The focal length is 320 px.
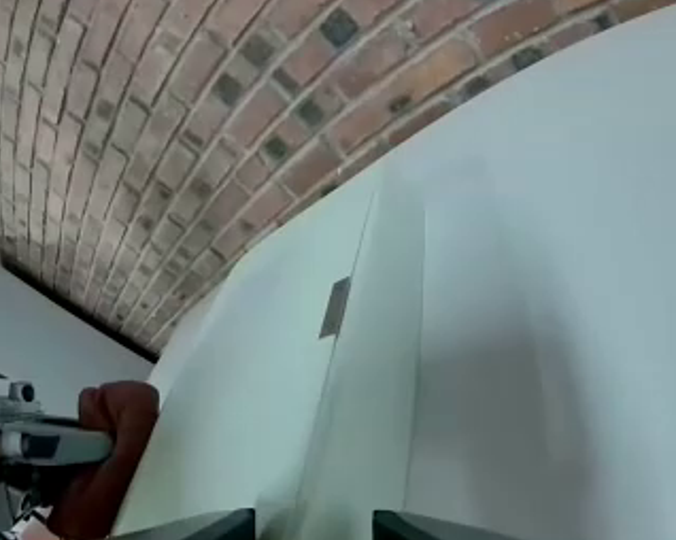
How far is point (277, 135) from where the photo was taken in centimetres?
52.2

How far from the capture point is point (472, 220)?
238mm

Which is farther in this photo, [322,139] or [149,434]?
[322,139]

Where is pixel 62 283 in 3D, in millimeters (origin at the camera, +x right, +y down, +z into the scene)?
(-982, -7, 951)

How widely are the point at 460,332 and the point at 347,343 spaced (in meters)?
0.086

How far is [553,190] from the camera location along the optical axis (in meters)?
0.199

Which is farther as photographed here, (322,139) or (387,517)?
(322,139)

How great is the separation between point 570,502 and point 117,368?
1.287 m

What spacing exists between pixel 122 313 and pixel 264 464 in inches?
45.85

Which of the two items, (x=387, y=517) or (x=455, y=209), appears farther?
(x=455, y=209)

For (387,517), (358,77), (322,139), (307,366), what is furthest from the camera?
(322,139)

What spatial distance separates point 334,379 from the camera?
112 millimetres

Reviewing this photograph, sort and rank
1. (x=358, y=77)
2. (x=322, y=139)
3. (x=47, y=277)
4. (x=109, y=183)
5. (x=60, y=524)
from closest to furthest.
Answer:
(x=60, y=524) < (x=358, y=77) < (x=322, y=139) < (x=109, y=183) < (x=47, y=277)

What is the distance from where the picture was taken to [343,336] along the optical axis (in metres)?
0.123

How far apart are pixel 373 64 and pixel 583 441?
47.8cm

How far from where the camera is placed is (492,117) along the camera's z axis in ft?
1.082

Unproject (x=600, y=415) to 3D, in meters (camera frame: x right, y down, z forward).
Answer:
(0.105, 0.050, 0.098)

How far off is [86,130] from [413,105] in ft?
1.984

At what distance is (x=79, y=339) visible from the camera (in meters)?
0.931

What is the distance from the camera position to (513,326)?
15.5 centimetres

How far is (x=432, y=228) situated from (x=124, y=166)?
25.01 inches

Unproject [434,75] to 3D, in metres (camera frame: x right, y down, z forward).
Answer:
(0.128, -0.266, 0.421)

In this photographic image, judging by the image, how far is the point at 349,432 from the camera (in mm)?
103
